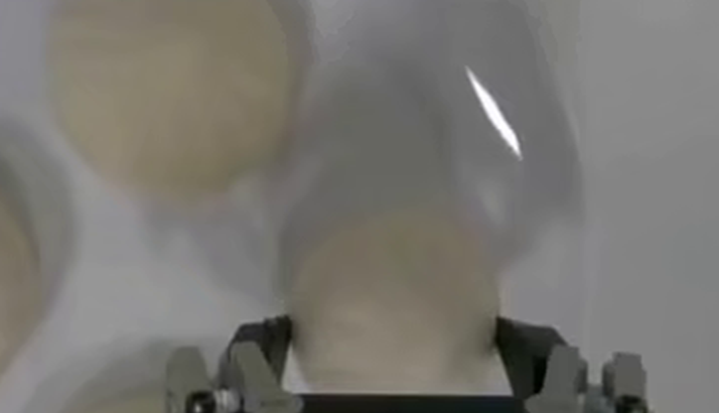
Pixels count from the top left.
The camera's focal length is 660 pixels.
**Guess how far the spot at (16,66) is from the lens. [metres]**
0.210 m

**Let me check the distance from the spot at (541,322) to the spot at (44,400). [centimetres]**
18.6 cm

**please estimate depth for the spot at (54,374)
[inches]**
8.6 in

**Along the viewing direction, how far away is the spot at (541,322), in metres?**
0.270 m

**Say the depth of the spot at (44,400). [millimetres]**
217 mm

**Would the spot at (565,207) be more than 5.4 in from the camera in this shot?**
yes

